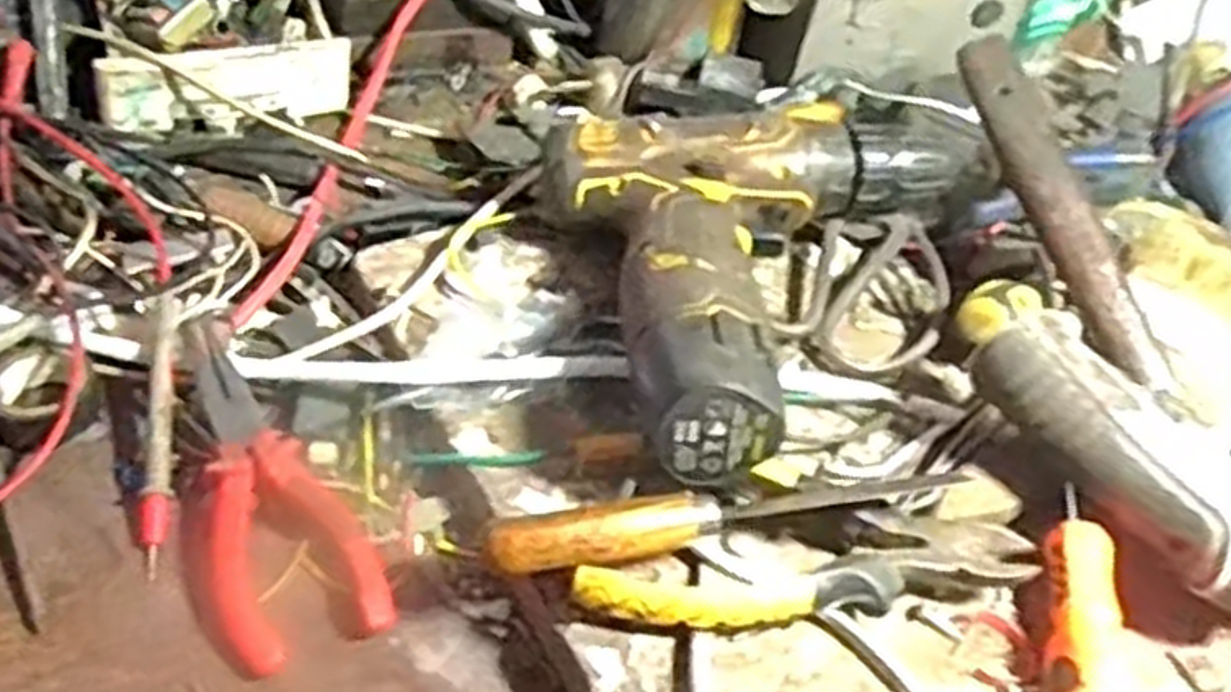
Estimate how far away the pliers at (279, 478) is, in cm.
45.5
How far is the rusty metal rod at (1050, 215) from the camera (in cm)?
48.6
